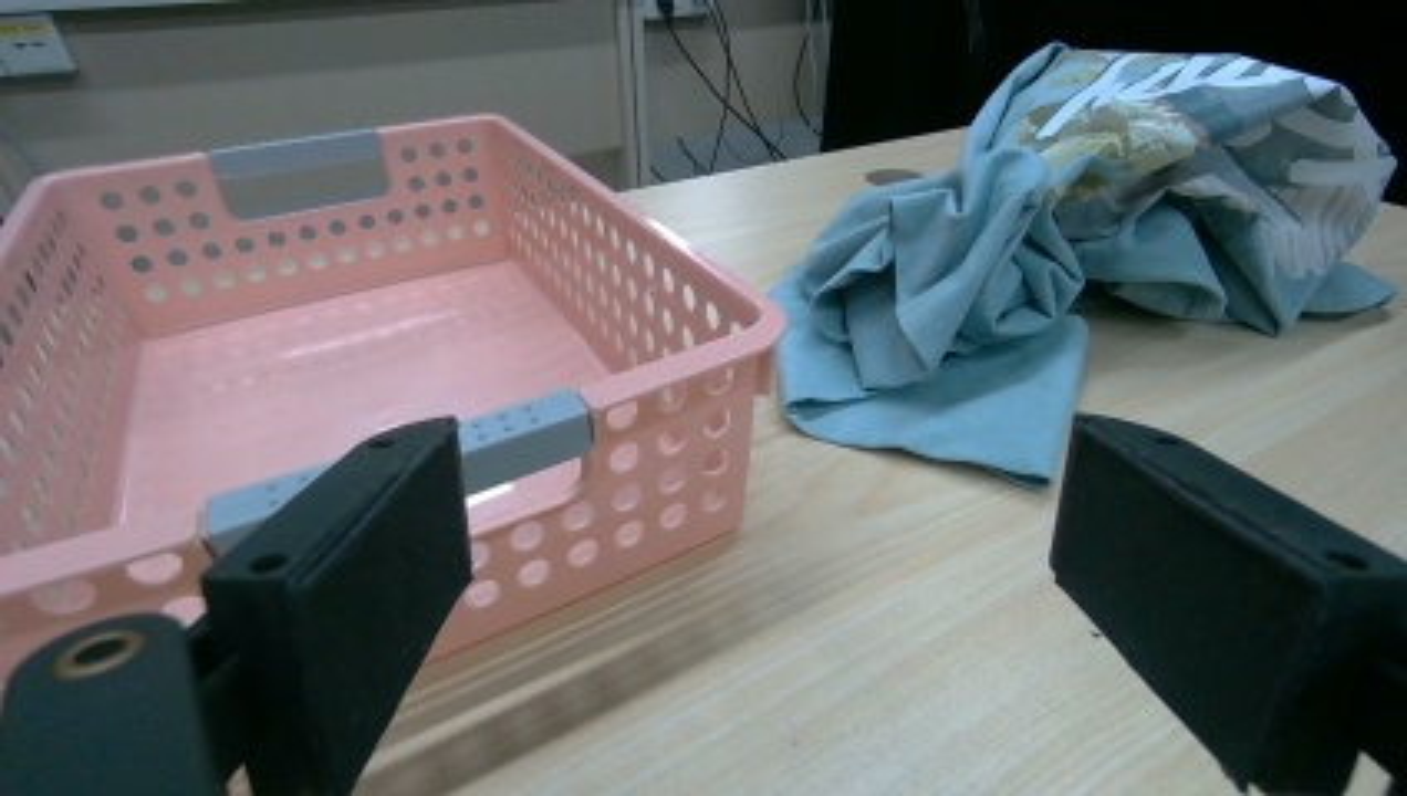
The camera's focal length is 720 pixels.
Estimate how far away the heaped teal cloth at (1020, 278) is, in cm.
29.5
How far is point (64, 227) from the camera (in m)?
0.310
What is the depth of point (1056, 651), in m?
0.206
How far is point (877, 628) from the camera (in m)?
0.214
